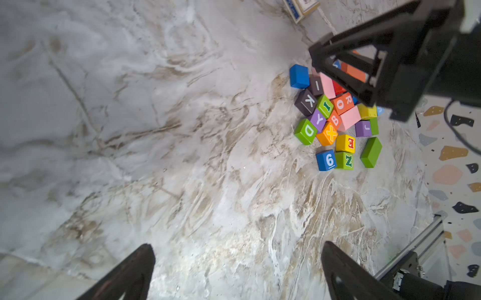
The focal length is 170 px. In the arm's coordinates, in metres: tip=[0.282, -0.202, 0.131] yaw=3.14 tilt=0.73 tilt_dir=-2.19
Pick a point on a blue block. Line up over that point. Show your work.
Blue block: at (299, 71)
Spot straight below the gripper: (191, 212)
Offset right in the image ≈ 0.162 m
Offset up in the image ≈ 0.197 m
Image right, in the arm's axes = (cos(yaw), sin(yaw)) = (cos(3.14), sin(3.14)) = (-1.000, 0.002)
Image up, in the arm's axes = (-sin(yaw), cos(yaw)) = (-0.002, -1.000)
Move = offset right * image right + offset up * image up = 0.162 * (-1.000, 0.002) + 0.197 * (-0.002, -1.000) = (-0.162, -0.197) m
New position = tip + move = (0.282, -0.202) + (-0.162, -0.197) = (0.120, -0.399) m
Distance to move = sqrt((-0.162)^2 + (-0.197)^2) = 0.255 m
Already lined up (within 0.02 m)? 0.255 >= 0.02, so no
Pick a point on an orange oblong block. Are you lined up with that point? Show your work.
Orange oblong block: at (326, 136)
Spot straight below the gripper: (191, 212)
Offset right in the image ≈ 0.217 m
Offset up in the image ≈ 0.101 m
Image right, in the arm's axes = (cos(yaw), sin(yaw)) = (cos(3.14), sin(3.14)) = (-1.000, 0.002)
Image up, in the arm's axes = (-sin(yaw), cos(yaw)) = (-0.002, -1.000)
Move = offset right * image right + offset up * image up = 0.217 * (-1.000, 0.002) + 0.101 * (-0.002, -1.000) = (-0.217, -0.101) m
New position = tip + move = (0.282, -0.202) + (-0.217, -0.101) = (0.065, -0.303) m
Distance to move = sqrt((-0.217)^2 + (-0.101)^2) = 0.239 m
Lined up (within 0.02 m)? 0.239 >= 0.02, so no
